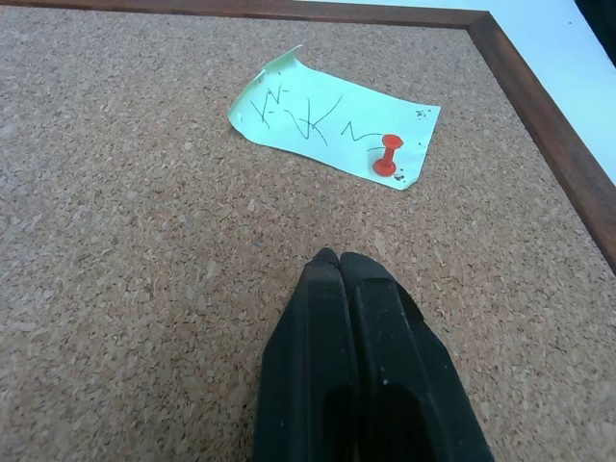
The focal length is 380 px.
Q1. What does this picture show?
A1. A dark gripper points at a wood-framed cork board that has a pale green note with handwriting held on by a red push pin.

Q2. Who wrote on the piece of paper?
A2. The photo can't tell me that

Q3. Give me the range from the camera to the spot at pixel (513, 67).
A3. I'd say 18.2 cm.

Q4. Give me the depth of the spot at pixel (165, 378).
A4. It's about 8.9 cm away.

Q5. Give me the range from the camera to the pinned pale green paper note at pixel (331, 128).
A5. Around 14.7 cm.

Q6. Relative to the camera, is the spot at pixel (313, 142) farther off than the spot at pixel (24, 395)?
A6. yes

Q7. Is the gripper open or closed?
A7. Closed, or nearly so

